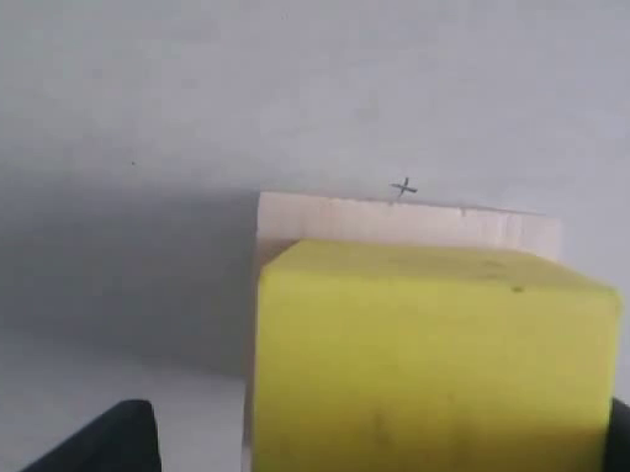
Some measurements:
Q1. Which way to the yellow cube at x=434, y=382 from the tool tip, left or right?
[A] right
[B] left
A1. A

